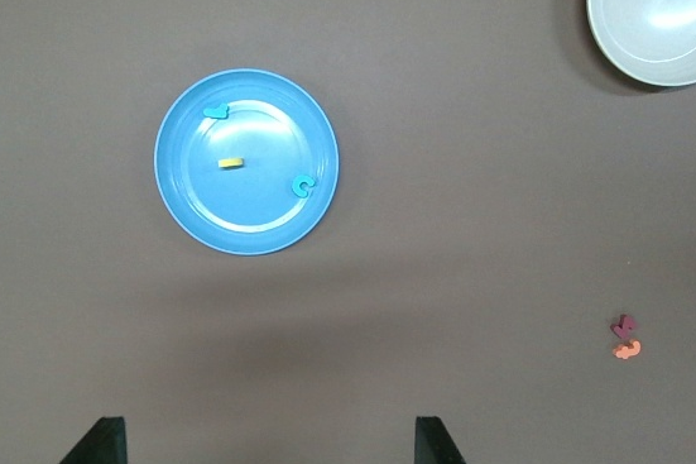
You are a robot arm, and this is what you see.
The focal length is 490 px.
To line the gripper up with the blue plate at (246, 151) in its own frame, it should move 52 mm to the left and 129 mm up.
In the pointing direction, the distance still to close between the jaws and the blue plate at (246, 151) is 388 mm.
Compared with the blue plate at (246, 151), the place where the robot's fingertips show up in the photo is lower.
